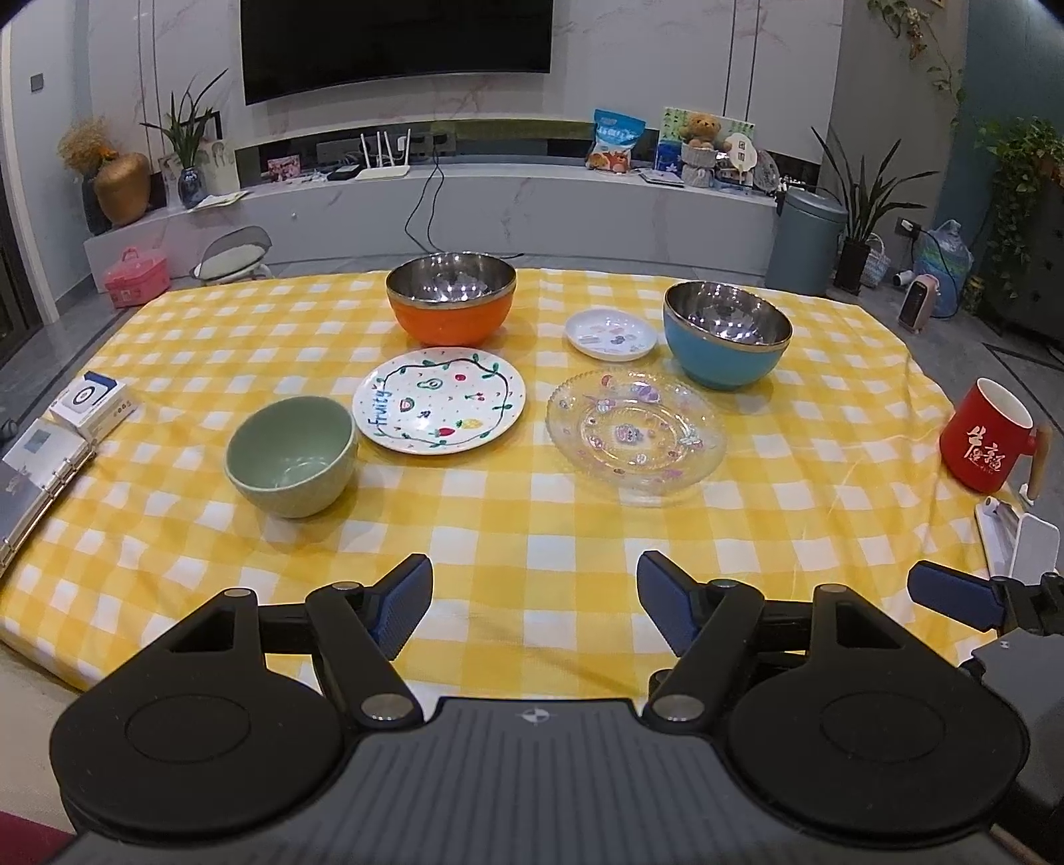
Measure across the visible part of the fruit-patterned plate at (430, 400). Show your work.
True span ≈ 14.5 cm
Opposite edges: (353, 400), (525, 400)
Apparent span = 525 - 353 = 172 px
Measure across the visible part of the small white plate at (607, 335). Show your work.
True span ≈ 9.6 cm
Opposite edges: (564, 329), (656, 339)
Apparent span = √((656 - 564)² + (339 - 329)²) = 93 px
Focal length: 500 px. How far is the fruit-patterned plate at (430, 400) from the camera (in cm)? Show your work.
Depth = focal length × true span / apparent span = 500 × 14.5 / 172 = 42.2 cm
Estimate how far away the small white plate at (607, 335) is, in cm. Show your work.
Depth = focal length × true span / apparent span = 500 × 9.6 / 93 = 51.6 cm
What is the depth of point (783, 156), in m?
1.600
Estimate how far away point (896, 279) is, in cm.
184.1
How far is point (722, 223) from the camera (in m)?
1.599
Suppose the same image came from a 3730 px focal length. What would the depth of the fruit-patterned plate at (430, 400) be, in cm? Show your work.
Depth = focal length × true span / apparent span = 3730 × 14.5 / 172 = 314.4 cm
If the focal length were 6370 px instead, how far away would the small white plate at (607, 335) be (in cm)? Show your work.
Depth = focal length × true span / apparent span = 6370 × 9.6 / 93 = 657.5 cm
